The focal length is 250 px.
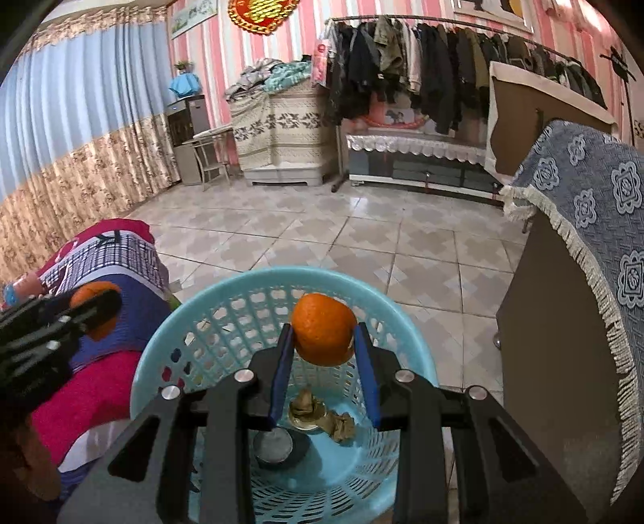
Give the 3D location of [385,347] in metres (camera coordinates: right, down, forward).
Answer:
(0.058, 0.078, 0.219)

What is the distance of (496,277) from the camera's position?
906 millimetres

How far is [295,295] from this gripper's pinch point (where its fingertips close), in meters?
0.144

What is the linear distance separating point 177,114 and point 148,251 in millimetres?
2545

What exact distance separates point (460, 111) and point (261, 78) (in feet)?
4.649

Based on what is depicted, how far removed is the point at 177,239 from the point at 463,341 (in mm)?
1634

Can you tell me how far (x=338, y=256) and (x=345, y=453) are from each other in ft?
2.929

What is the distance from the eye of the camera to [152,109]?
74.28 inches

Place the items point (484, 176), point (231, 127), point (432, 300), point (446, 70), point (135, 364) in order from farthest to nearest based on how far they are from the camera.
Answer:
point (231, 127)
point (484, 176)
point (446, 70)
point (432, 300)
point (135, 364)

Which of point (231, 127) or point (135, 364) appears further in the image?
point (231, 127)

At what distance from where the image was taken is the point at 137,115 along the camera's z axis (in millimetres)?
1730

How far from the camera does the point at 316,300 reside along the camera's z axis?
0.398ft

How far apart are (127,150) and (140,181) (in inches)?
15.78

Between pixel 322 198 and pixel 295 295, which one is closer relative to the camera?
pixel 295 295

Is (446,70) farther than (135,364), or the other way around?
(446,70)

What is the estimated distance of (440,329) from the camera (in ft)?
2.442

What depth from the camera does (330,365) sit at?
12.3 centimetres

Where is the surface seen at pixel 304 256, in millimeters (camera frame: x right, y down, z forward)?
(-88, -34, 1138)

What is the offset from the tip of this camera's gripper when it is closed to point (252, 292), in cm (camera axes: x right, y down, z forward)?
(-7.8, -0.7, 12.9)

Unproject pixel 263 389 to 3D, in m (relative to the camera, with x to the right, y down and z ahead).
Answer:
(-0.019, 0.040, 0.070)

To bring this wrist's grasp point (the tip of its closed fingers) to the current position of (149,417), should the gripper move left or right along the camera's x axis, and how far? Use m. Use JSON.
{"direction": "left", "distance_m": 0.050}

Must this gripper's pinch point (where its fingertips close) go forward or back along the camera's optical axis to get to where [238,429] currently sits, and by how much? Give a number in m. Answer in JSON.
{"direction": "back", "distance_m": 0.079}

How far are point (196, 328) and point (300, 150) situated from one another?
173.8cm

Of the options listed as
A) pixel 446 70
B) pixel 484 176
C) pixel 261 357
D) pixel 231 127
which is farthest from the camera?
pixel 231 127

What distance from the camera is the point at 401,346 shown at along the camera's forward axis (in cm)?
19.0

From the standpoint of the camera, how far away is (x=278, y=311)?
285mm

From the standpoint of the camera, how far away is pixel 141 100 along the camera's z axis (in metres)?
1.685
